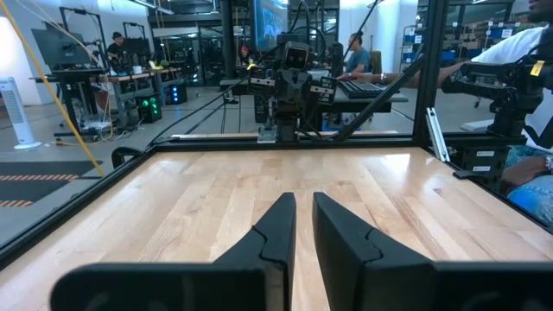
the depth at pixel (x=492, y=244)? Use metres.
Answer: It's 0.367 m away.
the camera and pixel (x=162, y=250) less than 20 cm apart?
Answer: no
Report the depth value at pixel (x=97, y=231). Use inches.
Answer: Depth: 16.7 in.
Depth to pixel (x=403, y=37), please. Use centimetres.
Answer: Looks like 410.5 cm.
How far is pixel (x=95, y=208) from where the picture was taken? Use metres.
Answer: 0.490 m from the camera.
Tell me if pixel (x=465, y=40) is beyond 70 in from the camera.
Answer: yes
